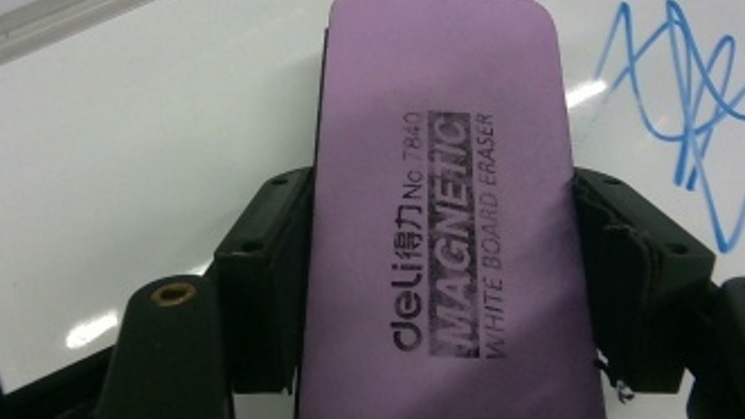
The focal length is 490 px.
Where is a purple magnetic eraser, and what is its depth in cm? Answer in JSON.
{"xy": [449, 372], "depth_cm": 7.6}
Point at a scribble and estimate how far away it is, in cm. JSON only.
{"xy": [703, 86], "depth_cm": 13.4}
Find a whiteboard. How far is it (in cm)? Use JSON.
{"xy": [100, 149], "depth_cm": 13.5}
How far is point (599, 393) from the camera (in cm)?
7.6
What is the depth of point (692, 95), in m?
0.133
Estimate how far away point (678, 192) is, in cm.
12.3
